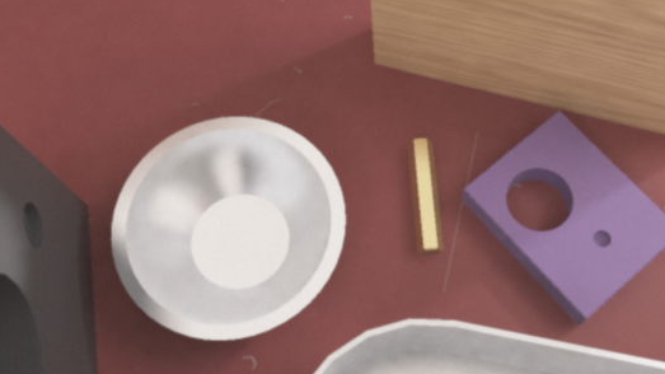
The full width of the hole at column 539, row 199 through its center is 2.5 cm.
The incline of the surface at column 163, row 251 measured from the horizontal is 48 deg.
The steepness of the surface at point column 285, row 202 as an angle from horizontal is 45 deg.
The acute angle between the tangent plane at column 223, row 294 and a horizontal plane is 44 deg.
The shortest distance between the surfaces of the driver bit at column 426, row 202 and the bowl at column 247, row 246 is 3.2 cm.
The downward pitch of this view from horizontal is 69 deg.
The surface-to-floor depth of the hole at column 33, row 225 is 0.4 cm.
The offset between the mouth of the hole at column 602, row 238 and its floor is 0.3 cm.
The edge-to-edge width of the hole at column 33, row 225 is 1.5 cm.
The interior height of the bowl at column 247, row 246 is 2.2 cm.
